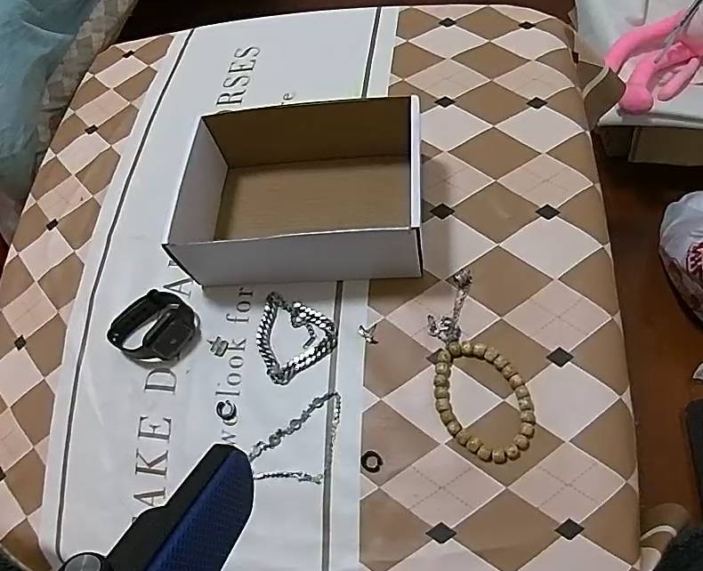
### The black wristband seen at <156, 325> — depth?
A: 0.187m
B: 0.392m
B

### Checking: how far is the checked cloth seen at <512, 188> from my camera right now?
A: 0.816m
B: 2.966m
C: 0.428m
D: 1.556m
C

### If I'm looking through this camera, how far away is the point at <52, 280>?
A: 1.003m
B: 0.221m
C: 0.471m
C

### Determine whether the point at <650, 349> is positioned at a distance of less than 1m from the camera.
A: Yes
B: No
A

### Relative to the camera, is the point at <48, 323> farther off than the point at <263, 57>?
A: Yes
B: No
B

### Depth of the point at <194, 506> from the viewer?
A: 0.043m
B: 0.093m
B

### How far apart are the checked cloth seen at <512, 188> and the point at <194, 506> in real space, point to point?
A: 0.225m
B: 0.390m
B

